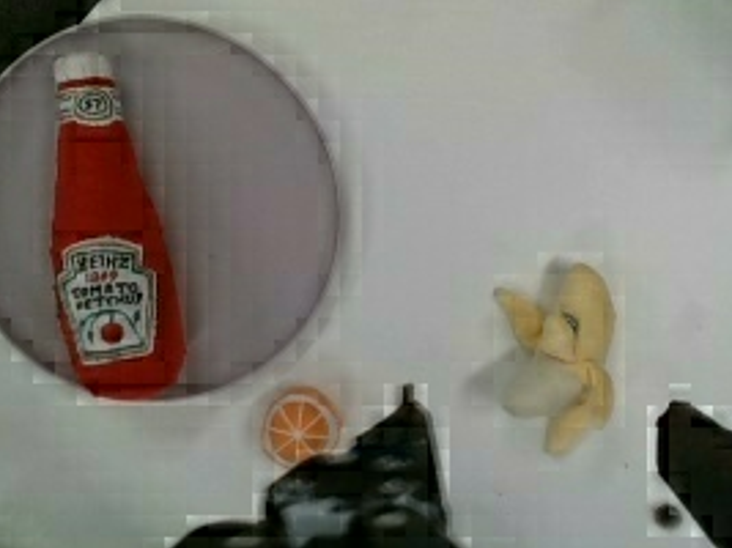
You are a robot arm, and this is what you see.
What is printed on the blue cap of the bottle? The bottle's cap is white, not blue, and no print can be seen on it.
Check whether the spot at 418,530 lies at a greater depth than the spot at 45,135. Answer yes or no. No
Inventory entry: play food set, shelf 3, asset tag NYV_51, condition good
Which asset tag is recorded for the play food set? NYV_51
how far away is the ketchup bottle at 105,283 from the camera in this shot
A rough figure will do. Roughly 0.53 metres
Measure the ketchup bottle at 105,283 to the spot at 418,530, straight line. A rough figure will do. Roughly 0.46 metres
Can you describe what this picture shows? A toy ketchup bottle lies on a round plate on a white surface, with an orange slice and a soft peeled banana toy nearby and dark gripper fingers at the bottom edge.
